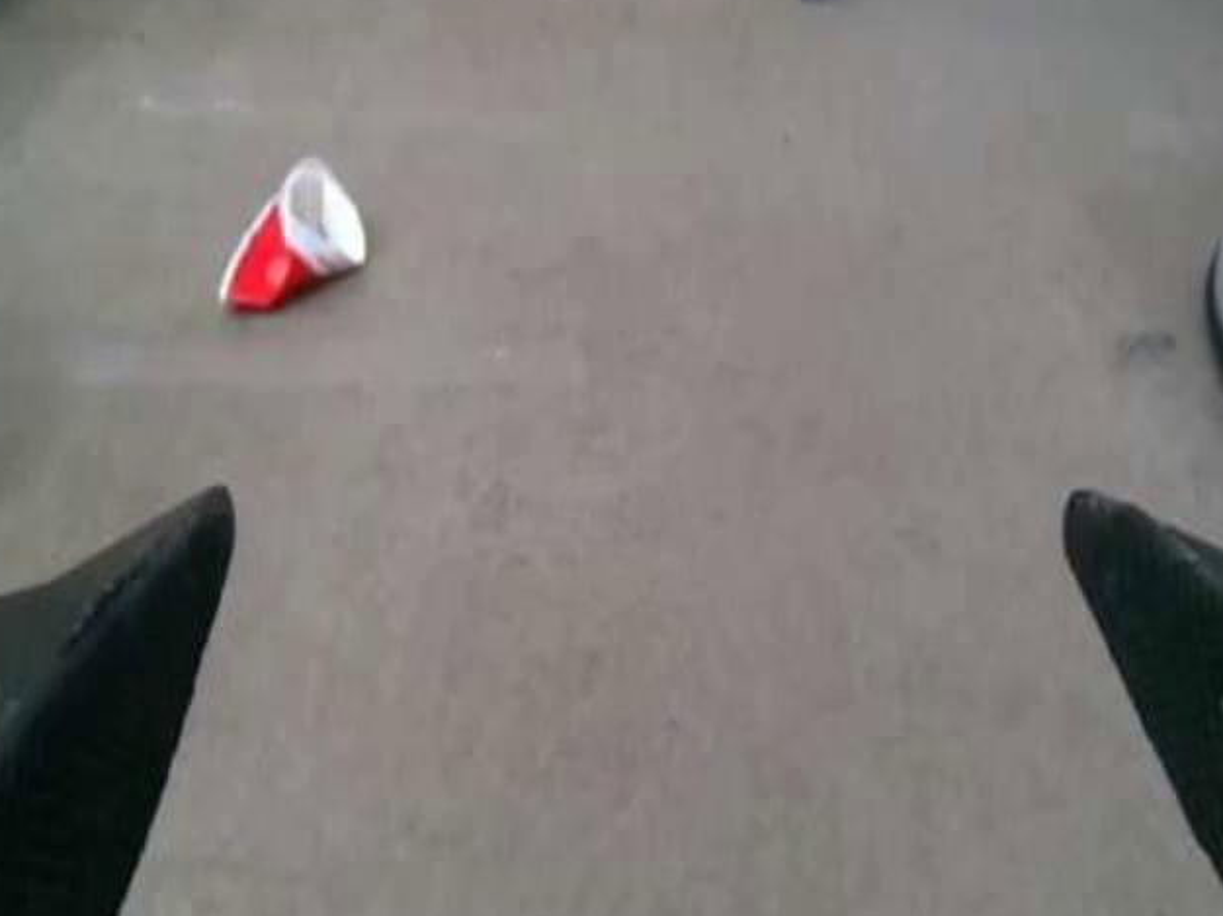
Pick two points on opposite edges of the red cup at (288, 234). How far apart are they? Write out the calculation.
Physical span ≈ 12.9 cm
Opposite edges: (227, 264), (354, 203)
Apparent span = √((354 − 227)² + (264 − 203)²) = 141 px
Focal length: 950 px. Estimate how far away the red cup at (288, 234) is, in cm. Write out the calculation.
Distance = focal length × physical span / apparent span = 950 × 12.9 / 141 = 86.9 cm
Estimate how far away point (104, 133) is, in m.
1.148
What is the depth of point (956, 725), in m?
0.548
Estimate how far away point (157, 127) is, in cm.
116.1
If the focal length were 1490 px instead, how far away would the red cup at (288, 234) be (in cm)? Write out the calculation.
Distance = focal length × physical span / apparent span = 1490 × 12.9 / 141 = 136.3 cm
